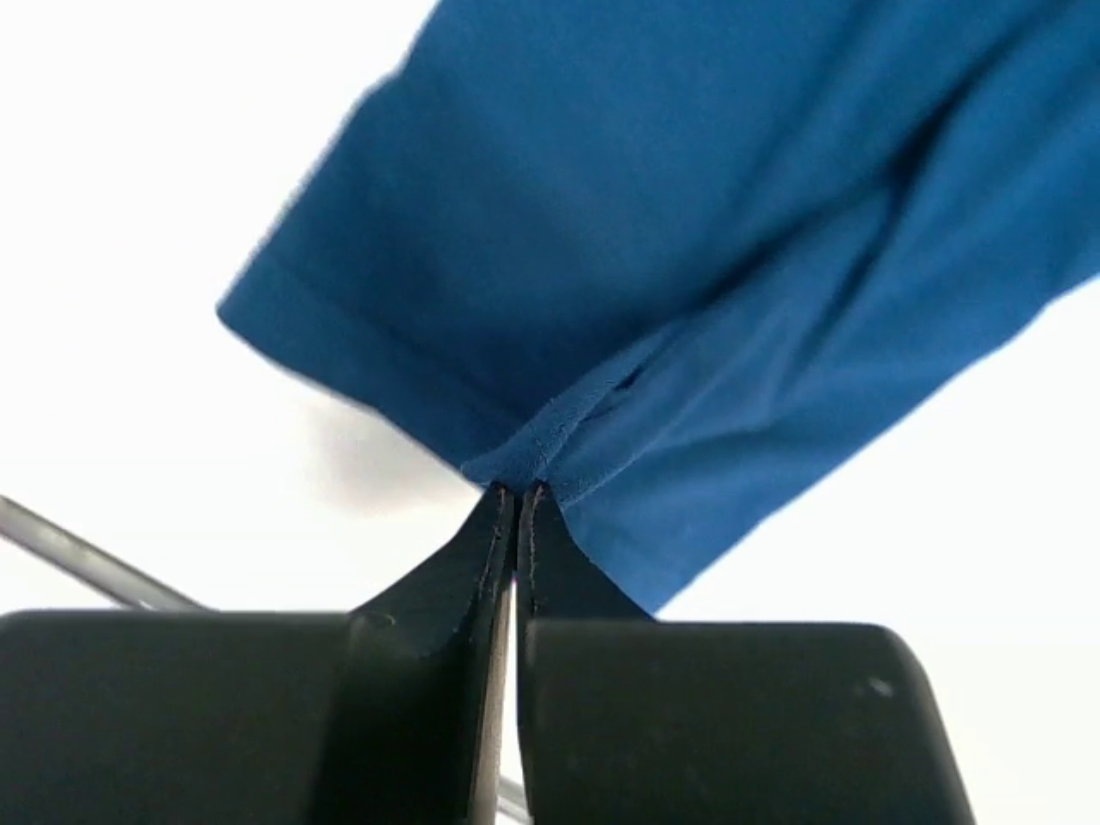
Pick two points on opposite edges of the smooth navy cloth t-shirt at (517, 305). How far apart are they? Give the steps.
Actual size ~ 23.8 cm
Edge pixels: (220, 305), (1045, 305)
Apparent size = 1045 - 220 = 825 px
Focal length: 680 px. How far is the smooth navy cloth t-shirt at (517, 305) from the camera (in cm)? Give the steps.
Depth = focal length * actual size / apparent size = 680 * 23.8 / 825 = 19.6 cm
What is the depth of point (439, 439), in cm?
21.3
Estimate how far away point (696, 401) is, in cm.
19.9
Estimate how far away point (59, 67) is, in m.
0.161
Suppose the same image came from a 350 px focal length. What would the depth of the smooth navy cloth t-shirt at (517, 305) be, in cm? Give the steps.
Depth = focal length * actual size / apparent size = 350 * 23.8 / 825 = 10.1 cm
